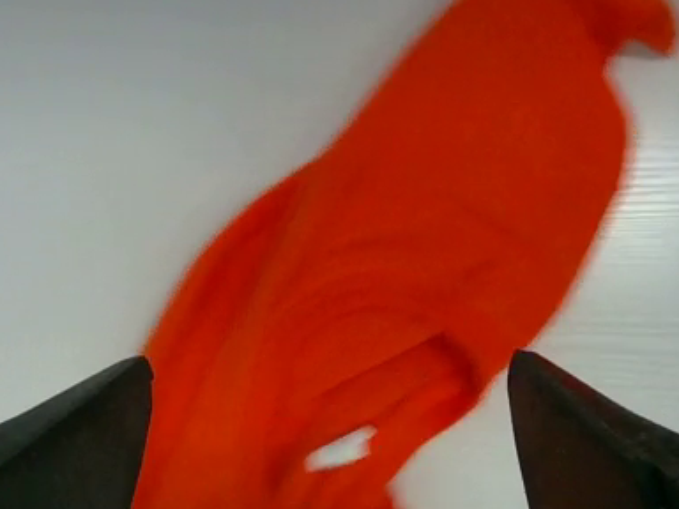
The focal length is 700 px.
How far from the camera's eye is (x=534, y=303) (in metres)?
0.364

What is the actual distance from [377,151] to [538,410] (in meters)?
0.248

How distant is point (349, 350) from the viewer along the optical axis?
1.180 ft

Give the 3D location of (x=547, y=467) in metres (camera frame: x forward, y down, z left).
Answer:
(0.123, 0.038, -0.037)

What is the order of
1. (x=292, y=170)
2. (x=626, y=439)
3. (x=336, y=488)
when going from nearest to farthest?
(x=626, y=439) < (x=336, y=488) < (x=292, y=170)

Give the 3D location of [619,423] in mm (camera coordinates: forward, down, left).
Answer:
(102, 25, -42)

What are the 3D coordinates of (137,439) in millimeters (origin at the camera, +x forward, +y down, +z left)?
(141, 38, 41)

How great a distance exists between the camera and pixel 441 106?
0.361 meters

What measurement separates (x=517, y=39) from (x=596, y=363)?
0.573ft

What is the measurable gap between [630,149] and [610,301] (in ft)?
0.266

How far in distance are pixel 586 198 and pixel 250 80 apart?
0.200m

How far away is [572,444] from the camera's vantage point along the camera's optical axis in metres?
0.109

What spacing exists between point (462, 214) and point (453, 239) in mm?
14

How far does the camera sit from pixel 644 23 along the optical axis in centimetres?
36.4

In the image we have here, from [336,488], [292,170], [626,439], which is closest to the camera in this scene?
[626,439]

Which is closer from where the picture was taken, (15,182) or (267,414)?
(267,414)

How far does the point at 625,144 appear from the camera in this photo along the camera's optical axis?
36.4cm

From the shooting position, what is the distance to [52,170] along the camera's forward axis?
42.5 cm

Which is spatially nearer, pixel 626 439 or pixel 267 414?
pixel 626 439

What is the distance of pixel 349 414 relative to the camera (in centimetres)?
35.5

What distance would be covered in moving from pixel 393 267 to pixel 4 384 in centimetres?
24.7

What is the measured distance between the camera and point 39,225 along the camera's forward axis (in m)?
0.424

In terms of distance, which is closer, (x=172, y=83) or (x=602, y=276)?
(x=602, y=276)
